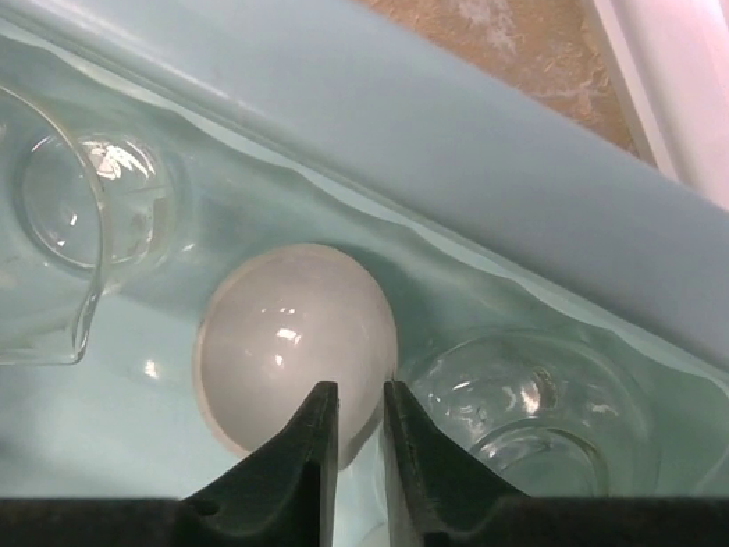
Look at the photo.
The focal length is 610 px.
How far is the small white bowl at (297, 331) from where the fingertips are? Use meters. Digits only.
0.028

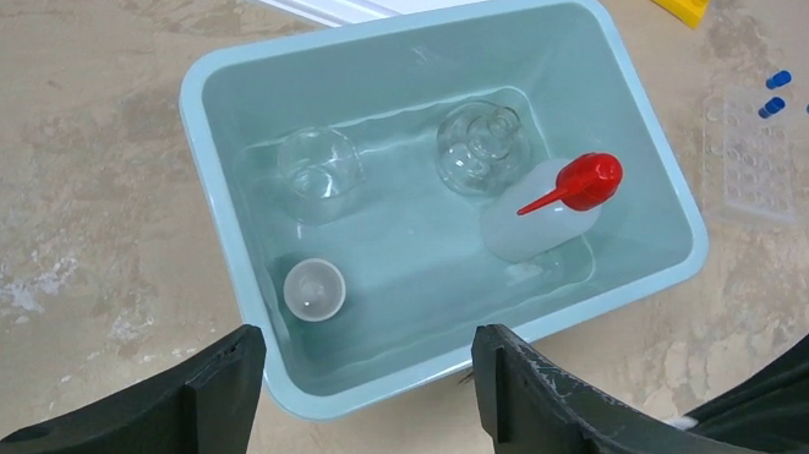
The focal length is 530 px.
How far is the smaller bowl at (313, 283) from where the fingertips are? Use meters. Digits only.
0.245

